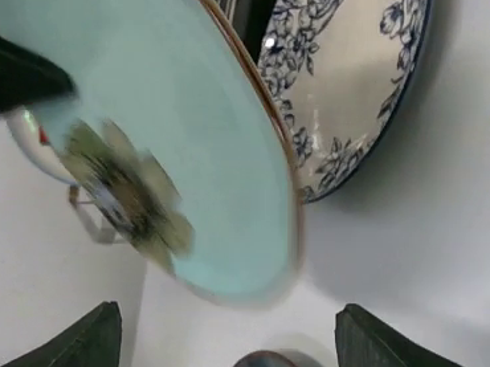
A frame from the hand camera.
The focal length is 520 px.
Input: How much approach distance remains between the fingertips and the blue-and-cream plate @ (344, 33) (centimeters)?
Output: 27.6 cm
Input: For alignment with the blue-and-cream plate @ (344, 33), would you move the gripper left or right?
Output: right
